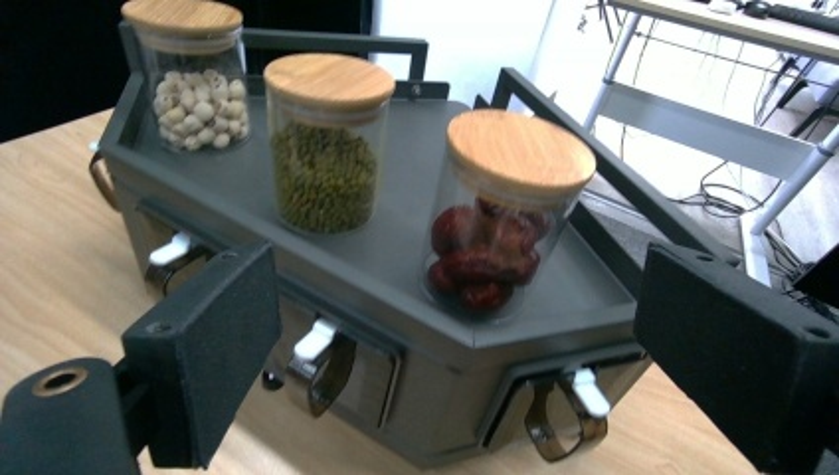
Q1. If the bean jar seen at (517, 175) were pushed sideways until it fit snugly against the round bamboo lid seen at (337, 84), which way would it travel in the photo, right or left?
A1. left

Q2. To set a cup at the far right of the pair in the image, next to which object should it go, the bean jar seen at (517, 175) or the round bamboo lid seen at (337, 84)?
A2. the bean jar

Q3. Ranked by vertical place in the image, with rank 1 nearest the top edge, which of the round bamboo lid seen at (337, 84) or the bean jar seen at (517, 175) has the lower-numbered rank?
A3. the round bamboo lid

